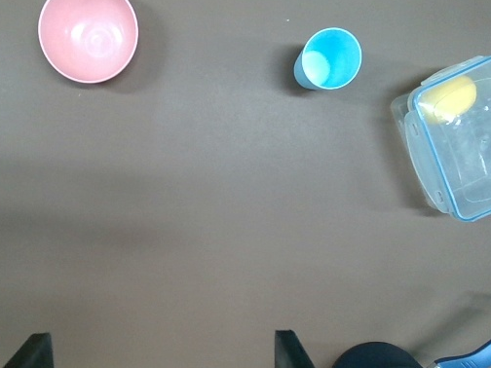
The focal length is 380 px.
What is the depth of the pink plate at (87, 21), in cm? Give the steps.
True size ≈ 13.5 cm
Opposite edges: (38, 31), (137, 31)
Size in pixels = 137 - 38 = 99 px
Depth = focal length × true size / size in pixels = 380 × 13.5 / 99 = 51.8 cm
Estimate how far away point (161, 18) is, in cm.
55.1
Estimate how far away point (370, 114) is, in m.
0.571
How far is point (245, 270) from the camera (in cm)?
61.0
